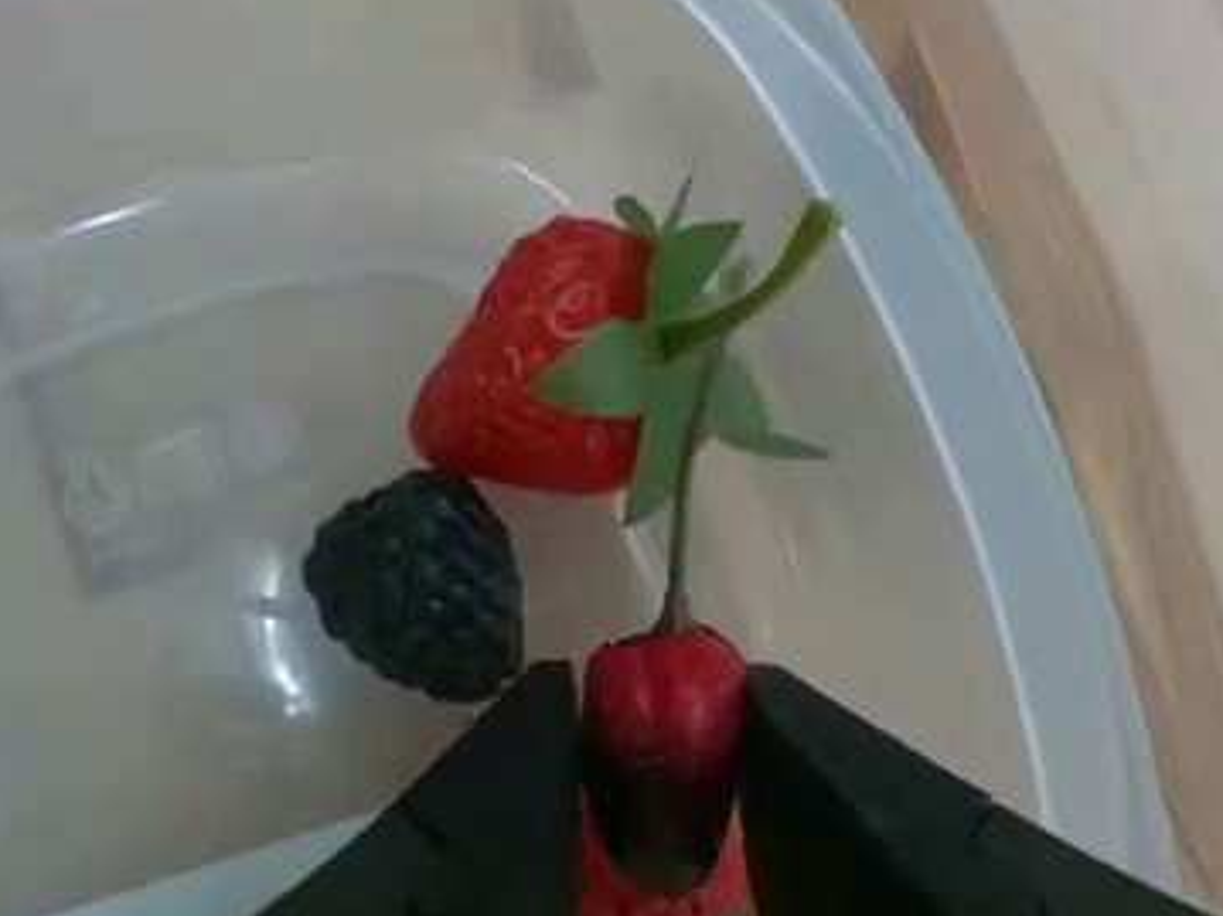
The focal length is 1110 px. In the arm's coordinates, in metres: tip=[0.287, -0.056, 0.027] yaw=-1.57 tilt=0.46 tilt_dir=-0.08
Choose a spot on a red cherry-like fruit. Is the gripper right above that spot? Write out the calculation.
Red cherry-like fruit: at (659, 740)
Where the gripper would land: (680, 707)
Gap right in the image ≈ -0.004 m
Gap up in the image ≈ -0.002 m
Image right, in the arm's axes = (cos(yaw), sin(yaw)) = (cos(-1.57), sin(-1.57)) = (0.001, -1.000)
Image up, in the arm's axes = (-sin(yaw), cos(yaw)) = (1.000, 0.001)
Move = gap right × image right + gap up × image up = -0.004 × (0.001, -1.000) + (-0.002) × (1.000, 0.001) = (-0.002, 0.004) m
Target = tip + move = (0.287, -0.056) + (-0.002, 0.004) = (0.285, -0.052) m
Length of the move = √((-0.002)² + 0.004²) = 0.004 m
Lined up (within 0.02 m)? 0.004 < 0.02, so yes
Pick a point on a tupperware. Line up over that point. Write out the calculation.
Tupperware: at (993, 641)
Where the gripper would land: (680, 707)
Gap right in the image ≈ 0.049 m
Gap up in the image ≈ 0.005 m
Image right, in the arm's axes = (cos(yaw), sin(yaw)) = (cos(-1.57), sin(-1.57)) = (0.001, -1.000)
Image up, in the arm's axes = (-sin(yaw), cos(yaw)) = (1.000, 0.001)
Move = gap right × image right + gap up × image up = 0.049 × (0.001, -1.000) + 0.005 × (1.000, 0.001) = (0.005, -0.049) m
Target = tip + move = (0.287, -0.056) + (0.005, -0.049) = (0.292, -0.105) m
Length of the move = √(0.005² + (-0.049)²) = 0.049 m
Already lined up (within 0.02 m)? 0.049 ≥ 0.02, so no
